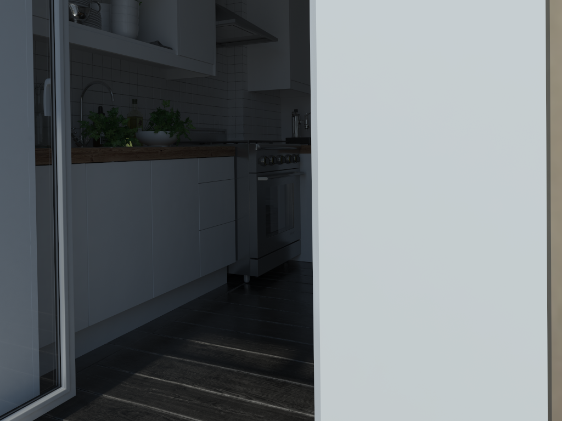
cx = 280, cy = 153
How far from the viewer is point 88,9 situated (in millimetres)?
2169

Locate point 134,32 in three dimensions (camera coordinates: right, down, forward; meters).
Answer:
(-0.75, -0.61, 2.46)

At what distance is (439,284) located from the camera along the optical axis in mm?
406

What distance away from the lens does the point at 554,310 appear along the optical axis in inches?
11.4

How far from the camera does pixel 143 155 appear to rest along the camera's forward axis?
2284mm

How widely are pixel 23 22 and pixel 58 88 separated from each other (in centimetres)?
1102

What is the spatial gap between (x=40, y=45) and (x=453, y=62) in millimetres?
11483

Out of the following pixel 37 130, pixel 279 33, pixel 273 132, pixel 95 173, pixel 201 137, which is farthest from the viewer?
pixel 37 130

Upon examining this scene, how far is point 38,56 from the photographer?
33.9 feet

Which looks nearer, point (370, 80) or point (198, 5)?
point (370, 80)

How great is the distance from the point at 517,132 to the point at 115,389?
1807 millimetres

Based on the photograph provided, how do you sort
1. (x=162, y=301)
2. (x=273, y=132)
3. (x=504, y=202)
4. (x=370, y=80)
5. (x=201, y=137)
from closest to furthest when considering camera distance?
(x=504, y=202) < (x=370, y=80) < (x=162, y=301) < (x=201, y=137) < (x=273, y=132)

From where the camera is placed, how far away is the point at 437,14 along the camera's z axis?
402 millimetres

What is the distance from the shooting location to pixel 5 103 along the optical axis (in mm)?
10894

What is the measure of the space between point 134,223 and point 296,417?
113cm

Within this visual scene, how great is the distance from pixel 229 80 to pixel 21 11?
922 centimetres

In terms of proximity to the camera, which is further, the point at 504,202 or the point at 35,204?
the point at 35,204

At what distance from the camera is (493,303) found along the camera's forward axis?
15.3 inches

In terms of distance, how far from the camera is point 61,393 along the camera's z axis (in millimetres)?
1555

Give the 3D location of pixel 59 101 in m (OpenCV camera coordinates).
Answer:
(-0.71, -0.17, 1.56)

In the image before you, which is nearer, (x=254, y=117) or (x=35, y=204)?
(x=254, y=117)

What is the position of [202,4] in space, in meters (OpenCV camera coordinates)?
(-0.48, -0.92, 2.97)

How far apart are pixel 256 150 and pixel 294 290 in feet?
2.90
